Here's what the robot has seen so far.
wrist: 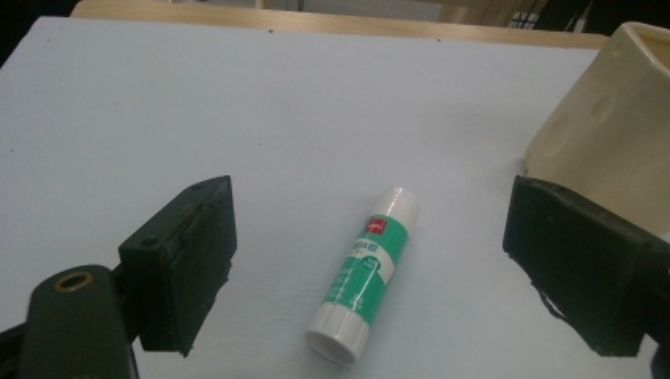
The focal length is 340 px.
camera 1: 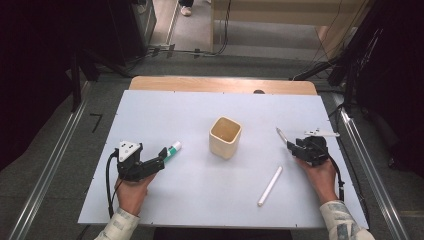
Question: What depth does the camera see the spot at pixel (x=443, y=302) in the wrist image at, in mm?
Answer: 181 mm.

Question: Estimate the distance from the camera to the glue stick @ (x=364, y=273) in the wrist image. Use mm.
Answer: 157 mm.

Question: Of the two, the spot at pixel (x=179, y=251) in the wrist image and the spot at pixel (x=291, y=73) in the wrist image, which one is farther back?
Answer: The spot at pixel (x=291, y=73) in the wrist image.

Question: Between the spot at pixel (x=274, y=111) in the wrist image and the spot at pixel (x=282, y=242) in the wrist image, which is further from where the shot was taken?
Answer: The spot at pixel (x=274, y=111) in the wrist image.

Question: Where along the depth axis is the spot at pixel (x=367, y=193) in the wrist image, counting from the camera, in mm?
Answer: 224 mm.

